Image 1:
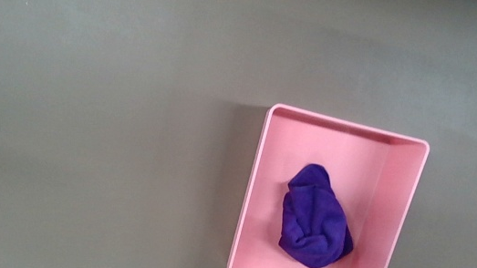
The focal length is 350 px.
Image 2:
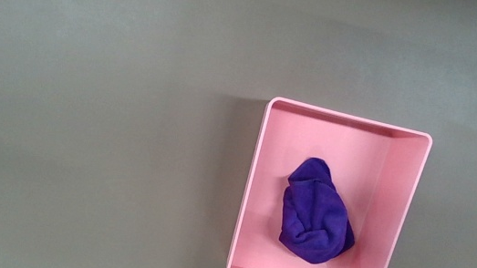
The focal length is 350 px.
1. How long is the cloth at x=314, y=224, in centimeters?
15.2 cm.
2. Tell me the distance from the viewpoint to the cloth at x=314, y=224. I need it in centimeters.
57.5 cm.
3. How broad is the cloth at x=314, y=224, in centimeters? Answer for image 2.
10.7 cm.
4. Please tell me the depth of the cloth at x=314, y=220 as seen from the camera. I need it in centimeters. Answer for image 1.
58.3 cm.
